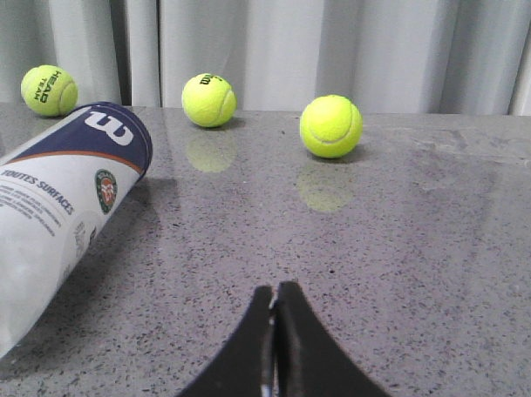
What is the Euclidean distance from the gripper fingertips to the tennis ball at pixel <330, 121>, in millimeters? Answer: 343 mm away.
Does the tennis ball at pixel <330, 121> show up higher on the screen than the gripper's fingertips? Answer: Yes.
